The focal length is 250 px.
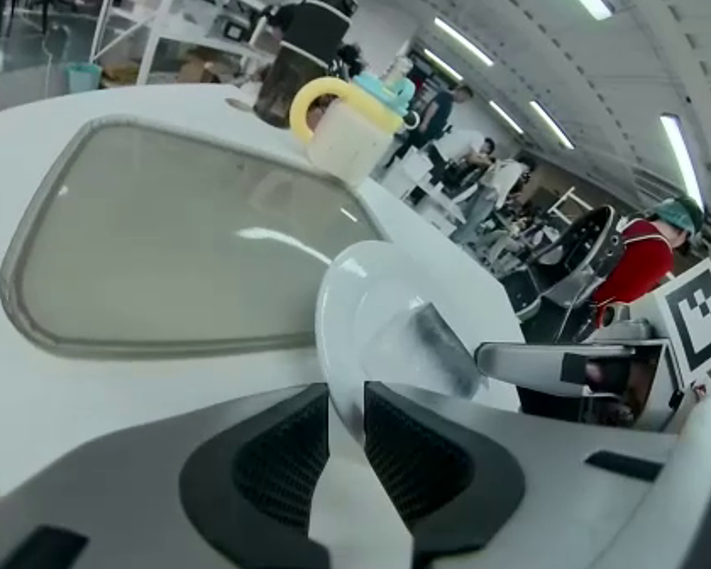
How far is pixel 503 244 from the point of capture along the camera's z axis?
342.5cm

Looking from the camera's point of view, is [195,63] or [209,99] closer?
[209,99]

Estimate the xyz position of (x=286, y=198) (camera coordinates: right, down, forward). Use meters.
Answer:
(-0.080, -0.099, 0.280)

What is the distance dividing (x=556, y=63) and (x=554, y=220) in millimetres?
2568

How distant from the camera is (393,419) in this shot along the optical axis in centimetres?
8.8

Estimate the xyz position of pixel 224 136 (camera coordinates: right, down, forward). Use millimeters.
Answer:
(-176, -195, 283)

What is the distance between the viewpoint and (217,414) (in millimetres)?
72

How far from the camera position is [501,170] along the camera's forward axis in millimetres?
2677

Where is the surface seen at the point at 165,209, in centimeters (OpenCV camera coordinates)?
(-15.3, -5.7, 17.0)

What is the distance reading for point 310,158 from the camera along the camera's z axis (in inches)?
14.85

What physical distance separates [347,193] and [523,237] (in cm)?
403.4

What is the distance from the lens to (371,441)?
0.105 meters

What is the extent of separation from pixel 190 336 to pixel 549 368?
8.94 inches

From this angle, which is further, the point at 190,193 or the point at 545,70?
the point at 545,70

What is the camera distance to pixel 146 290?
13.2 cm

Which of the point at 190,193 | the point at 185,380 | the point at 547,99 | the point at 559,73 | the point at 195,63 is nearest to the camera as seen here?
the point at 185,380

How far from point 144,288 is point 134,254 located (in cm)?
2.8

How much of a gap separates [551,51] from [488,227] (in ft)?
8.753

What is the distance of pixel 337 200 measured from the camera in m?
0.351

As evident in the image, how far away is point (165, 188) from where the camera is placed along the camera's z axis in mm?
180

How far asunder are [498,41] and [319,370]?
5.098m

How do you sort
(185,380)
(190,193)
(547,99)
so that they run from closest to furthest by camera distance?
(185,380), (190,193), (547,99)

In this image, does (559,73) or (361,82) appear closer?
(361,82)
